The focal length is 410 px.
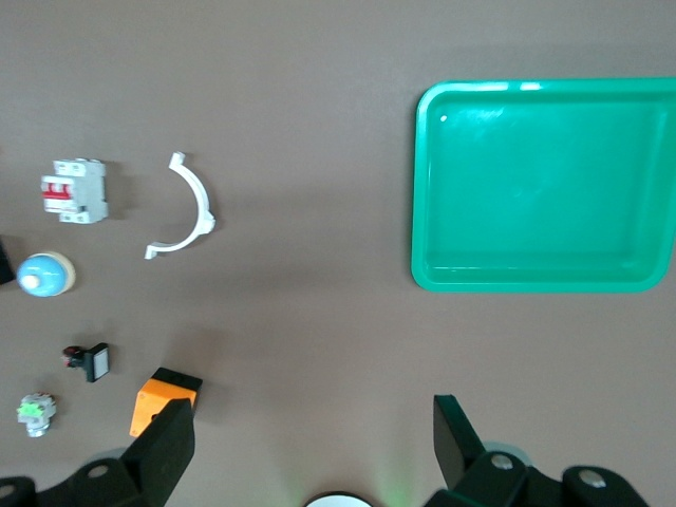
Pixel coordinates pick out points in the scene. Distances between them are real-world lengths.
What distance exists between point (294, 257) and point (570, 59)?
1.392 ft

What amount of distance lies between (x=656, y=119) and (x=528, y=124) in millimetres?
156

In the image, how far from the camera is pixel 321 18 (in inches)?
19.08

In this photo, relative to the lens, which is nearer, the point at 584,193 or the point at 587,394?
the point at 584,193

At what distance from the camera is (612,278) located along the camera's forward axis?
541mm

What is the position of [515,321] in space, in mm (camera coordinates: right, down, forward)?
(251, 95, 583)

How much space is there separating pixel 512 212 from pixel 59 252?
0.63 m

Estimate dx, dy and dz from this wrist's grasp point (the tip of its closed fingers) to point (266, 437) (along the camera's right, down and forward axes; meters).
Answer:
(-0.108, 0.235, 0.492)

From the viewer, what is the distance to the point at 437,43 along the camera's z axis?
19.20 inches

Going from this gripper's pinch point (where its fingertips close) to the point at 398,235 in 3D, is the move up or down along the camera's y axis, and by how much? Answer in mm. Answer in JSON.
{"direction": "up", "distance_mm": 87}

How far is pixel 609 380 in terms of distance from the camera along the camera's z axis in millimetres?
603

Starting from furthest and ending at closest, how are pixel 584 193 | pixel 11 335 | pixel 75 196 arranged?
pixel 11 335
pixel 584 193
pixel 75 196

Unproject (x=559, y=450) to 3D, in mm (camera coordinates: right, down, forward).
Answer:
(346, 309, 640)

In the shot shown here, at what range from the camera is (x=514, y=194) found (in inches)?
21.00

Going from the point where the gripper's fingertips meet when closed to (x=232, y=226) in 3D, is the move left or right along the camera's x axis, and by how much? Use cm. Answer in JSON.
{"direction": "left", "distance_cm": 13.7}

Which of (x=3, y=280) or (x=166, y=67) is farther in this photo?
(x=3, y=280)

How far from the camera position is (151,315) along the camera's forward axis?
1.976 ft

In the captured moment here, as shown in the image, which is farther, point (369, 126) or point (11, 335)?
point (11, 335)

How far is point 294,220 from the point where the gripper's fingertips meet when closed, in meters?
0.41

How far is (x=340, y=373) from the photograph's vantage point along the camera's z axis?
2.025ft

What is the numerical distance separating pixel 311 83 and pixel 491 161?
9.79 inches

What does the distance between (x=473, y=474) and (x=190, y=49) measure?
0.55 meters

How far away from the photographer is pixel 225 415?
0.65 m

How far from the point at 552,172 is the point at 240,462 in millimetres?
645

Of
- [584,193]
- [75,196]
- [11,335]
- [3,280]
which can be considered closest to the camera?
[75,196]

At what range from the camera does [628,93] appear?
18.93 inches

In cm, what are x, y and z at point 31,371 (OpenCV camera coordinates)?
(-48.7, 18.3, 63.7)
